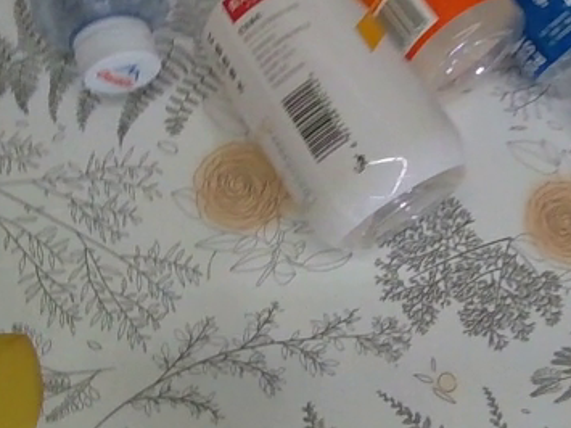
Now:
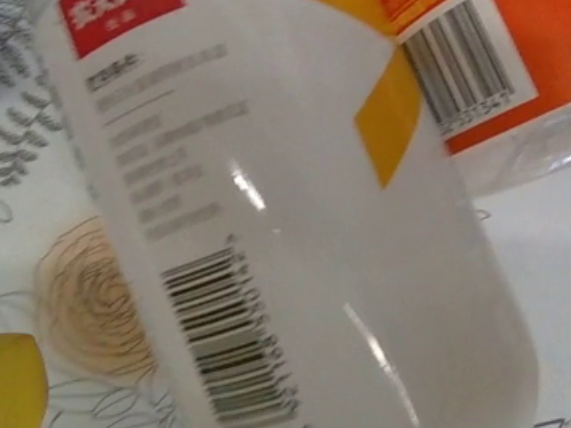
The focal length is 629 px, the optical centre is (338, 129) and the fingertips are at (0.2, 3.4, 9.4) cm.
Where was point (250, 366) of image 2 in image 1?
[326, 125]
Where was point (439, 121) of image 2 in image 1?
[399, 48]
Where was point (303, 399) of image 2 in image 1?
[351, 132]
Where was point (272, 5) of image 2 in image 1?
out of view
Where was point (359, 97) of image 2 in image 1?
[356, 20]
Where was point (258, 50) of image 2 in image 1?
[311, 3]
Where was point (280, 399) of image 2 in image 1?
[341, 134]
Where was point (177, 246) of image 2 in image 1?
[287, 86]
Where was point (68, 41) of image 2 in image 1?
[228, 17]
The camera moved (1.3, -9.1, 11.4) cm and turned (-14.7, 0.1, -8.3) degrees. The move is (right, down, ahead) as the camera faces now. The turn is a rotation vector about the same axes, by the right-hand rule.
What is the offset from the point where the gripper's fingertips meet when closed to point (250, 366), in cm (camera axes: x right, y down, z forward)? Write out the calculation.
In image 1: (326, 125)
Lens distortion: small
Without the rotation = (326, 125) rotated by (14.7, -0.1, 8.3) degrees = (337, -42)
Disparity in y = -42 - 366 = -408 px
Pixels from centre = -42 - 129 = -171 px
Depth = (focal length · move down - pixels from centre · move ahead) / disparity = (629 · (-9.1) - (-171) · 11.4) / (-408) = (-5723.9 - (-1949.4)) / (-408) = -3774.5 / (-408) = 9.3 cm
Right of the camera = (x - centre x) · depth / focal length = (250 - 338) · 9.3 / 629 = -1.3 cm
Down from the camera = (y - centre y) · depth / focal length = (366 - 129) · 9.3 / 629 = 3.5 cm
From the fingertips = (right, down, depth) - fingertips = (-1.3, 3.5, 9.3) - (0.2, 3.4, 9.4) = (-1.5, 0.1, -0.1) cm
If I closed now, would that point be between the fingertips? yes
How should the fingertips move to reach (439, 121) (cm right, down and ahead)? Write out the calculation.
In image 1: (399, 48)
Lens distortion: small
Without the rotation = (399, 48) rotated by (14.7, -0.1, 8.3) degrees = (426, -114)
Disparity in y = -114 - 121 = -235 px
Pixels from centre = -114 - 129 = -243 px
Depth = (focal length · move down - pixels from centre · move ahead) / disparity = (629 · (-9.1) - (-243) · 11.4) / (-235) = (-5723.9 - (-2770.2)) / (-235) = -2953.7 / (-235) = 12.6 cm
Right of the camera = (x - centre x) · depth / focal length = (439 - 338) · 12.6 / 629 = 2.0 cm
Down from the camera = (y - centre y) · depth / focal length = (121 - 129) · 12.6 / 629 = -0.2 cm
From the fingertips = (right, down, depth) - fingertips = (2.0, -0.2, 12.6) - (0.2, 3.4, 9.4) = (1.8, -3.6, 3.2) cm
If I closed now, would that point be between the fingertips? no
